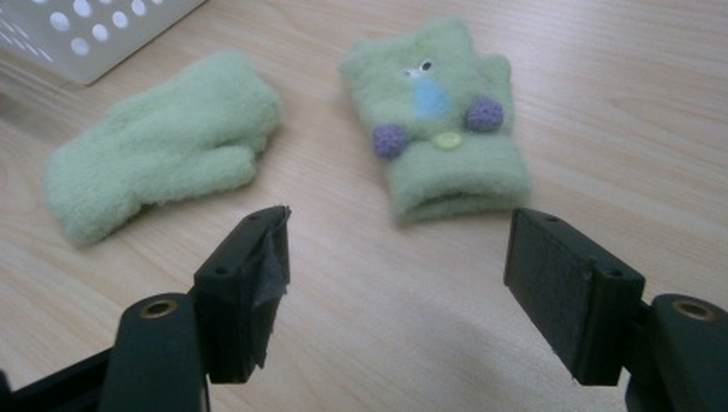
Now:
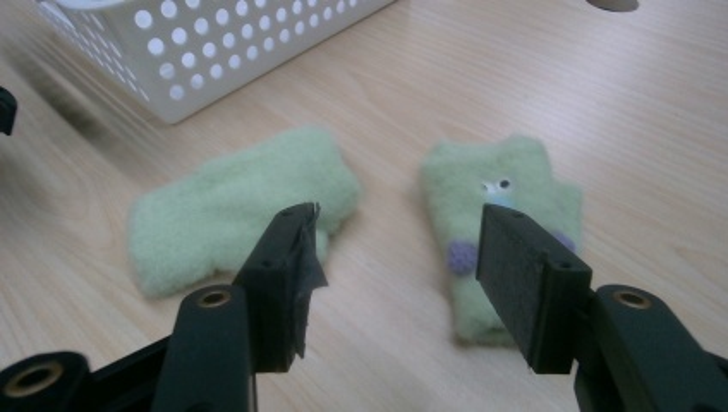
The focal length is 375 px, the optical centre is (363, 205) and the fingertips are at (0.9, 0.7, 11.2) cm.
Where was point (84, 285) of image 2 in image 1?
[12, 248]
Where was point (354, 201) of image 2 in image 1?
[275, 112]
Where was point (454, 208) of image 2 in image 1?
[375, 96]
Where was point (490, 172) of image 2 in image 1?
[410, 57]
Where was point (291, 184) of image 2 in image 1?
[205, 106]
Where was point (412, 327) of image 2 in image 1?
[351, 220]
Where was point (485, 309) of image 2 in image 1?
[414, 182]
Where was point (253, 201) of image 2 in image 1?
[168, 129]
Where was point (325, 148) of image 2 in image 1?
[236, 66]
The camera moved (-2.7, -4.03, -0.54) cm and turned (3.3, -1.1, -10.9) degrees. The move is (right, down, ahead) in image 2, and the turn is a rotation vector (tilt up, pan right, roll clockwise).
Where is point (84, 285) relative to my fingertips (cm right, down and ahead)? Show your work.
Same point in image 1: (12, 248)
Lens distortion: small
Without the rotation = (12, 248) rotated by (-3.3, 1.1, 10.9) degrees = (20, 203)
Disparity in y = 203 - 285 = -82 px
Pixels from centre = 203 - 205 = -2 px
Depth = (focal length * move down - pixels from centre * move ahead) / disparity = (375 * (-4.03) - (-2) * (-0.54)) / (-82) = (-1511.25 - 1.08) / (-82) = -1512.33 / (-82) = 18.4 cm
Right of the camera = (x - centre x) * depth / focal length = (84 - 363) * 18.4 / 375 = -13.7 cm
Down from the camera = (y - centre y) * depth / focal length = (285 - 205) * 18.4 / 375 = 3.9 cm
From the fingertips = (right, down, depth) - fingertips = (-13.7, 3.9, 18.4) - (0.9, 0.7, 11.2) = (-14.6, 3.2, 7.2) cm
Would closing now pinch that exact spot? no
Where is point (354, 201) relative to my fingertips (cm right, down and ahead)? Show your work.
Same point in image 1: (275, 112)
Lens distortion: small
Without the rotation = (275, 112) rotated by (-3.3, 1.1, 10.9) degrees = (300, 121)
Disparity in y = 121 - 201 = -80 px
Pixels from centre = 121 - 205 = -84 px
Depth = (focal length * move down - pixels from centre * move ahead) / disparity = (375 * (-4.03) - (-84) * (-0.54)) / (-80) = (-1511.25 - 45.36) / (-80) = -1556.61 / (-80) = 19.5 cm
Right of the camera = (x - centre x) * depth / focal length = (354 - 363) * 19.5 / 375 = -0.5 cm
Down from the camera = (y - centre y) * depth / focal length = (201 - 205) * 19.5 / 375 = -0.2 cm
From the fingertips = (right, down, depth) - fingertips = (-0.5, -0.2, 19.5) - (0.9, 0.7, 11.2) = (-1.4, -0.9, 8.3) cm
Would closing now pinch that exact spot? no
